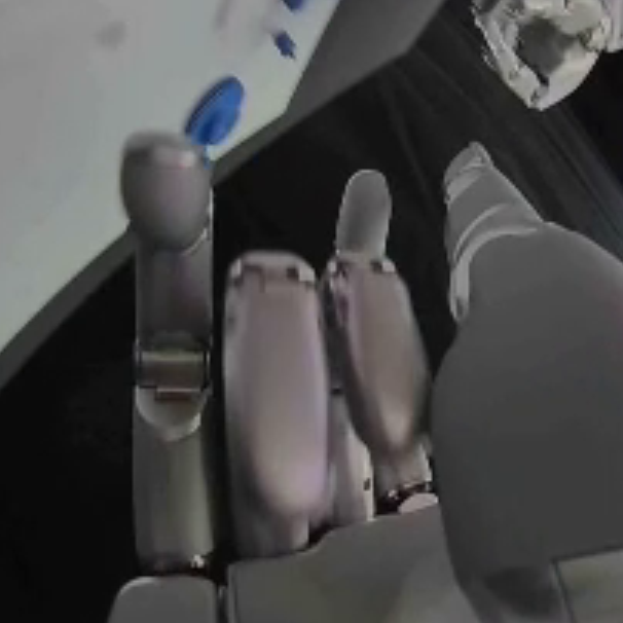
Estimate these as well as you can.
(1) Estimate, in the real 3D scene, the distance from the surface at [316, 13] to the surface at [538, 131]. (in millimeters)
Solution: Approximately 1677 mm
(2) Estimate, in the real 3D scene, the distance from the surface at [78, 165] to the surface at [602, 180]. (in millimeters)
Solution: Approximately 2437 mm
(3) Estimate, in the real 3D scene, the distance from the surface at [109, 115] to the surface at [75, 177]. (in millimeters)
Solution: Approximately 39 mm
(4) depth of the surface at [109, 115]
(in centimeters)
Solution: Approximately 23.3 cm
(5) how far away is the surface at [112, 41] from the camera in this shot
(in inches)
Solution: Approximately 7.6 in
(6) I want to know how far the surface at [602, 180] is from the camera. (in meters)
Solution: Approximately 1.852 m
